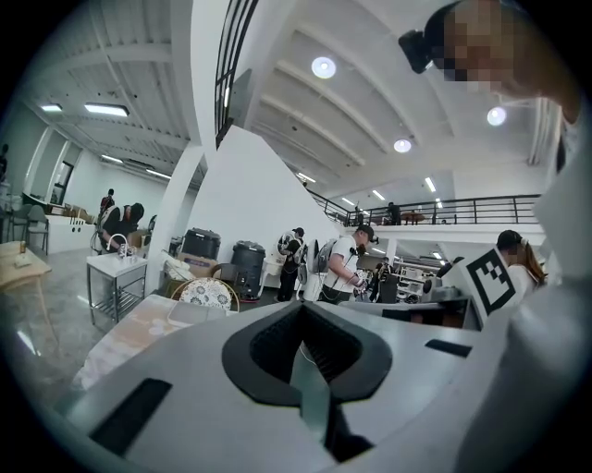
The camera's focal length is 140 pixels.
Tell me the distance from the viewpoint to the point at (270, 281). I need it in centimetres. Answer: About 314.8cm.
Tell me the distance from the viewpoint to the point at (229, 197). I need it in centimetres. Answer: About 266.5cm.
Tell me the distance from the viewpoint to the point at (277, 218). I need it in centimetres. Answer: About 317.8cm.
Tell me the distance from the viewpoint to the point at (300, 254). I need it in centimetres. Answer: About 277.0cm.
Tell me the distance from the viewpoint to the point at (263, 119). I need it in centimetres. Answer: About 459.3cm.
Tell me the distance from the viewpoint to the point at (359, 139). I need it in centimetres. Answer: About 470.0cm.
